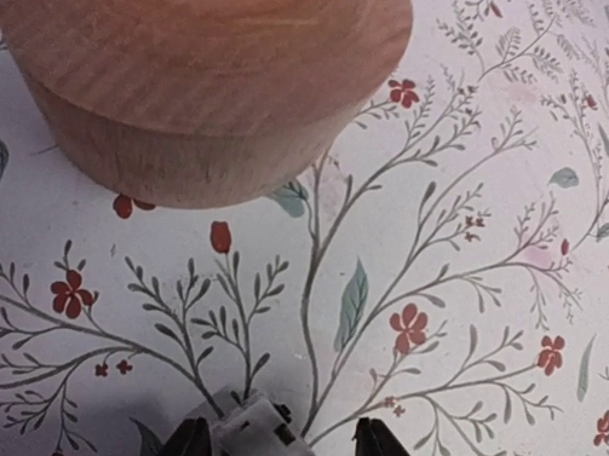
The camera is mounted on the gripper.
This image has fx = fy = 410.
Report the depth value at pixel (x=239, y=97).
It's about 7.6 cm away.

What's the z-distance of pixel (x=133, y=367) from the camera?
The camera is 10.2 cm from pixel (x=133, y=367).

In the actual world, pixel (x=287, y=203) is how far from pixel (x=352, y=213)?
It comes to 2.2 cm.

